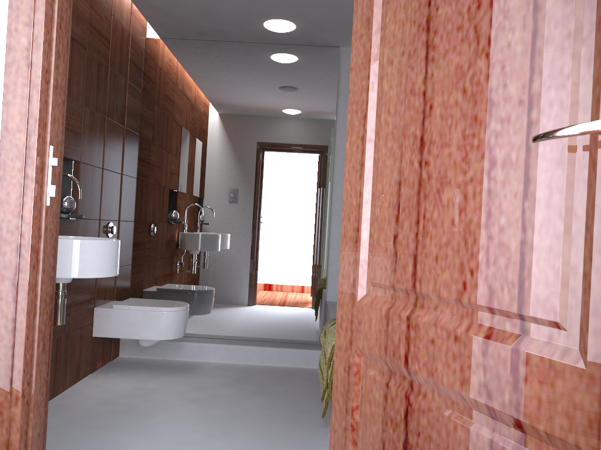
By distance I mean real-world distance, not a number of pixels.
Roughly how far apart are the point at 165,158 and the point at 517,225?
3423 mm

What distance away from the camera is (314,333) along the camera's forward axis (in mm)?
3798

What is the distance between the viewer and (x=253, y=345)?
12.1 ft

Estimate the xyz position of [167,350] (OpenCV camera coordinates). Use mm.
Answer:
(-933, 880, 3654)

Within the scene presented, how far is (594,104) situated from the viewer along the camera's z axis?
0.60 m

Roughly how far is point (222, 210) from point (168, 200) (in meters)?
0.40

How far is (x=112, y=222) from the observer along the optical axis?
3424 mm

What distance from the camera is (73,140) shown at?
2.81 m

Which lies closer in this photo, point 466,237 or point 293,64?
point 466,237

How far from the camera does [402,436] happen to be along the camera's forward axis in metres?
0.89

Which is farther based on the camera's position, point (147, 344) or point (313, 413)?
point (147, 344)

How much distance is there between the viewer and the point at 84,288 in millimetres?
3053

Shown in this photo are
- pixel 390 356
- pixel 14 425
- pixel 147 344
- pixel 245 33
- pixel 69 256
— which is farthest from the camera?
pixel 245 33

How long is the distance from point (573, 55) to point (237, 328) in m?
3.41

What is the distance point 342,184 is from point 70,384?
2193 mm

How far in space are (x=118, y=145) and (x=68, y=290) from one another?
1.07 meters

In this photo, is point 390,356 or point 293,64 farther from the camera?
point 293,64

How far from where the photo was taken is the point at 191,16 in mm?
3412

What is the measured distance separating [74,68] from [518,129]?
265cm

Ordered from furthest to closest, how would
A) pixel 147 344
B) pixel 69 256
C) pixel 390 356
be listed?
pixel 147 344, pixel 69 256, pixel 390 356

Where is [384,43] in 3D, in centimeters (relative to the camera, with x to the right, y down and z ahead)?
(16, -36, 102)

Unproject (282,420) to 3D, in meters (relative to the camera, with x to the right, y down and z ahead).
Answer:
(-0.09, 0.98, 2.62)

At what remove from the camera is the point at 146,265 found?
12.5 feet
